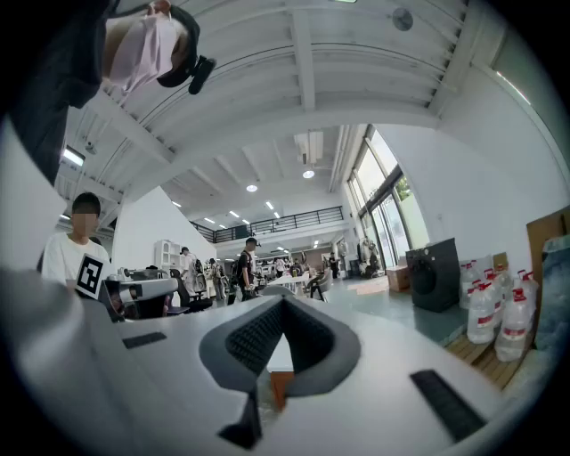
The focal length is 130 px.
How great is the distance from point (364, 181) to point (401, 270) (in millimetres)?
3745

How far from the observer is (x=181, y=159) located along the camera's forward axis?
1.427 metres

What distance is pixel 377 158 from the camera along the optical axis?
10.961 ft

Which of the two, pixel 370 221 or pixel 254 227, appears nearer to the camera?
pixel 370 221

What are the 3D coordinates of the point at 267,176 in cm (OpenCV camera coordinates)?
(-100.6, -283.8, 702.3)

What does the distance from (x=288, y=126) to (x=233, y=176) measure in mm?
6018

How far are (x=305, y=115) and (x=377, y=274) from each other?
511.2 centimetres

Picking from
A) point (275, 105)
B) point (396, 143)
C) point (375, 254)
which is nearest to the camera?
point (275, 105)

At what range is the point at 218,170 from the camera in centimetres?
595.8

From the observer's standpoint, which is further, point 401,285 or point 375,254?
point 375,254

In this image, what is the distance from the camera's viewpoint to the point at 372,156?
364.0cm

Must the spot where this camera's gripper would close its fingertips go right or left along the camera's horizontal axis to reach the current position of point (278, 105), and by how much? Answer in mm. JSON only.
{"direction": "left", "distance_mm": 82}

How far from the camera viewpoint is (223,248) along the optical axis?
711.9 centimetres

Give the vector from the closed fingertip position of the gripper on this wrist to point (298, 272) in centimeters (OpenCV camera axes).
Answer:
(24.3, 75.2, 231.7)

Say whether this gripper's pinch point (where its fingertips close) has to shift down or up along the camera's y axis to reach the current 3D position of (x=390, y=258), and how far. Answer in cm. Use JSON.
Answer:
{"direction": "down", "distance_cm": 93.9}

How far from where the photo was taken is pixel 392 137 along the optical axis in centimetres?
213.5

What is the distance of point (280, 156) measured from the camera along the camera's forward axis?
5.736 m

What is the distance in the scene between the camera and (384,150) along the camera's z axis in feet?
9.798

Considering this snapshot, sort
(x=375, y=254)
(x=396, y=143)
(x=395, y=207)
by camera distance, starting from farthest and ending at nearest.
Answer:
(x=375, y=254)
(x=395, y=207)
(x=396, y=143)

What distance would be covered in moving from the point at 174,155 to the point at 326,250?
27.519 feet

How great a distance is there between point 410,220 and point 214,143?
4226 mm

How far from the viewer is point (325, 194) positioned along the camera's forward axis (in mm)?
7263

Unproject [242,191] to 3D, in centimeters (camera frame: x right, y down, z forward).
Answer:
(-259.8, -220.9, 769.5)

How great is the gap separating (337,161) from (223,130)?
197.77 inches

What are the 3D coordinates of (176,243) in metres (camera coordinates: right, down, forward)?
(-3.368, 0.457, 3.471)

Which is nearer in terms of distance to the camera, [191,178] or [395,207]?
[395,207]

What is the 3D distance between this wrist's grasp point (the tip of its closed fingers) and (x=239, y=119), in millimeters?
1890
